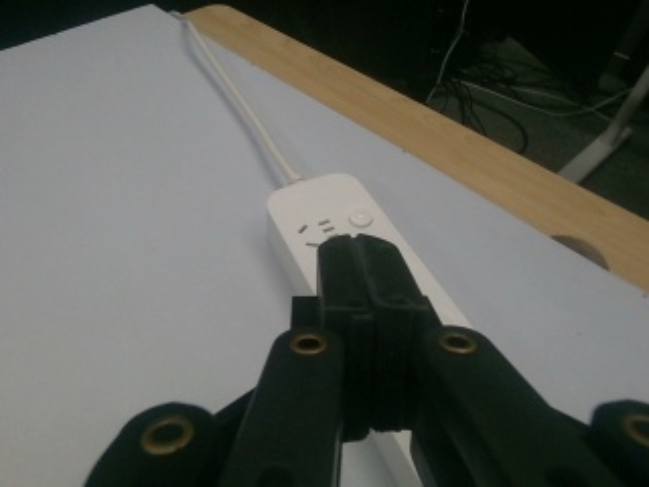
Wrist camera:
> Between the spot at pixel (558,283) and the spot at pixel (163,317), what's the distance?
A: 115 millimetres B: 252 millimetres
B: 252 millimetres
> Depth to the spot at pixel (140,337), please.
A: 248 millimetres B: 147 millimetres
A: 248 millimetres
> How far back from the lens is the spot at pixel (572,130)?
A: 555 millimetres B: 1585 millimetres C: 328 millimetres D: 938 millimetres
B: 1585 millimetres
